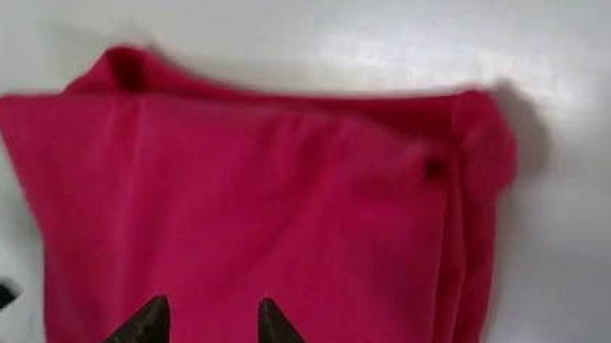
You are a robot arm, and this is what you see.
the cloth at (187, 188) lateral side vs the fingertips: left
forward distance from the gripper tips along the gripper's axis to the cloth at (187, 188): 0.08 meters
